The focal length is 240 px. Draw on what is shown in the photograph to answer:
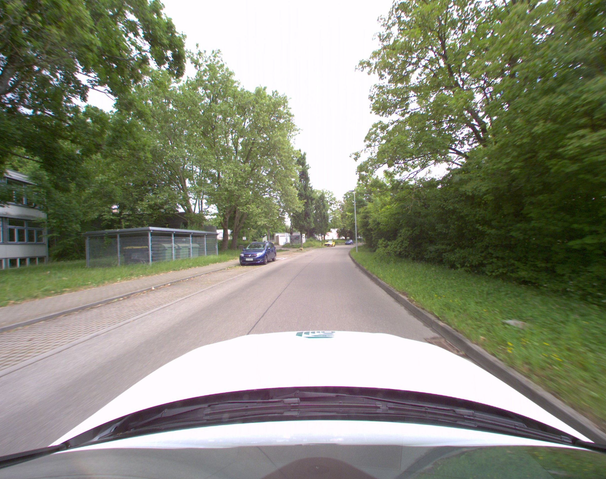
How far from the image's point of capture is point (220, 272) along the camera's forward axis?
1274 centimetres

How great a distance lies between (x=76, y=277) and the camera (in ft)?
36.4

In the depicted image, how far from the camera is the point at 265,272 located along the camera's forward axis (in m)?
12.2

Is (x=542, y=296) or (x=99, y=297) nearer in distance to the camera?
(x=542, y=296)

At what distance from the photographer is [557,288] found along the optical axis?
470cm

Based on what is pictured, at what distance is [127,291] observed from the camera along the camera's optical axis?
25.9 ft

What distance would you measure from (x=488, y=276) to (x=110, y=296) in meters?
11.2

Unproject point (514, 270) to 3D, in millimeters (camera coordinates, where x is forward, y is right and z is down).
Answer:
(6361, 5772, 832)

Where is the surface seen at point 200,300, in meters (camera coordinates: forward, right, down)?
(6.72, -2.79, 1.65)

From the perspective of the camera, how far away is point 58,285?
842 centimetres

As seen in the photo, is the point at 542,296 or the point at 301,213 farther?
the point at 301,213

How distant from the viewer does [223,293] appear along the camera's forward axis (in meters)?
7.59

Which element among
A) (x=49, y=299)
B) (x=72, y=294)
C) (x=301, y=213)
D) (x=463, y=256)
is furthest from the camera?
(x=301, y=213)

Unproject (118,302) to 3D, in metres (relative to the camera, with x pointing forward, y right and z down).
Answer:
(6.88, -5.09, 1.71)

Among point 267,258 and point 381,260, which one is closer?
point 381,260

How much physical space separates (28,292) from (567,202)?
46.2 feet

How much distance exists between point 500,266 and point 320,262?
1154cm

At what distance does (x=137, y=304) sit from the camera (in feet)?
21.0

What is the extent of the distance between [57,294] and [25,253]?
2808 cm

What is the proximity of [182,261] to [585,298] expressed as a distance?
661 inches

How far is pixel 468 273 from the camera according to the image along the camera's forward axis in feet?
26.2

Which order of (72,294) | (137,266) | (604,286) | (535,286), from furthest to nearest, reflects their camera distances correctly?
1. (137,266)
2. (72,294)
3. (535,286)
4. (604,286)

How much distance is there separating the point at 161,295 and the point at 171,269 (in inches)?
252
